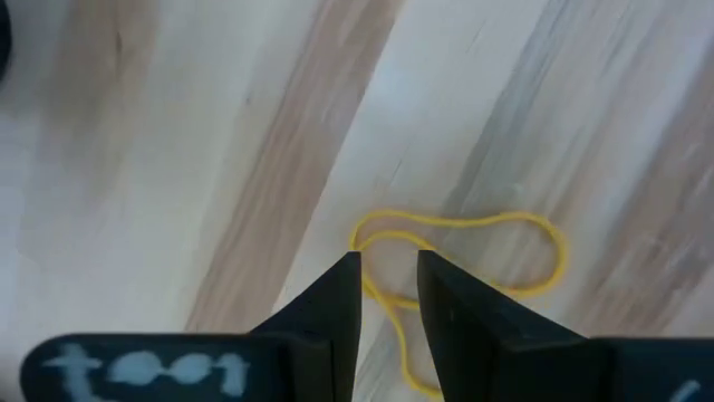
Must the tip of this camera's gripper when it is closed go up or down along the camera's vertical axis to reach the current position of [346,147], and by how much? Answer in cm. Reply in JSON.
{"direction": "up", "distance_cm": 4.1}

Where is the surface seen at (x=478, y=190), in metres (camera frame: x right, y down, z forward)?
(0.043, -0.005, 0.133)

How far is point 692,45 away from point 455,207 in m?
0.089

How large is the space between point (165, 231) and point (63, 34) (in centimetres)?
9.5

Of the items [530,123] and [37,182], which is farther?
[37,182]

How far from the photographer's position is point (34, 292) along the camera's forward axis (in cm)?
18.0

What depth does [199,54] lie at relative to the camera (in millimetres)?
144

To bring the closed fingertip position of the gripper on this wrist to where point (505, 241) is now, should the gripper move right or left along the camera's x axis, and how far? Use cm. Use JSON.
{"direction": "right", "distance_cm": 4.4}

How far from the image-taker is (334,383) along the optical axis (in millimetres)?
60

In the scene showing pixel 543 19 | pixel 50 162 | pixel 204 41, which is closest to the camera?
pixel 543 19

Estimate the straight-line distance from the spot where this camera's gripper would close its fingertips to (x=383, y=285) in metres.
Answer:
0.039

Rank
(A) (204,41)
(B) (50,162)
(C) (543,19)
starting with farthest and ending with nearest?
(B) (50,162), (A) (204,41), (C) (543,19)

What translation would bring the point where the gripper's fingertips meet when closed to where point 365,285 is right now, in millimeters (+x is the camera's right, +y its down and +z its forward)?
(-8, 14, 37)

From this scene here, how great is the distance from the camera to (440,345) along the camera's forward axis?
0.284ft

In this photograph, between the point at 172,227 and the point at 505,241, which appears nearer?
the point at 505,241

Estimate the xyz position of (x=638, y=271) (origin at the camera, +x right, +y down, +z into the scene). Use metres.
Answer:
(0.099, 0.024, 0.127)

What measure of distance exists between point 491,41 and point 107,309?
0.673ft

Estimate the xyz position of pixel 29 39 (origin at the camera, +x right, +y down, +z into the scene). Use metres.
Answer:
(-0.144, -0.072, 0.157)

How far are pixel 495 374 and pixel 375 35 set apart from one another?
0.115m

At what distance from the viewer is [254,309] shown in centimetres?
15.8

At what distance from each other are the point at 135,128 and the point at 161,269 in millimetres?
63

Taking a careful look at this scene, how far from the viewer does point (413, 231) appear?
0.140 m

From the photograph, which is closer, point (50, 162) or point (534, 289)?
point (534, 289)

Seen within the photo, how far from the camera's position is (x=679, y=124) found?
0.386ft

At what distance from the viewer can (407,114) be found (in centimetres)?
13.3

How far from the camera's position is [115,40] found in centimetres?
15.0

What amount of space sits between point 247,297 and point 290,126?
7.6 centimetres
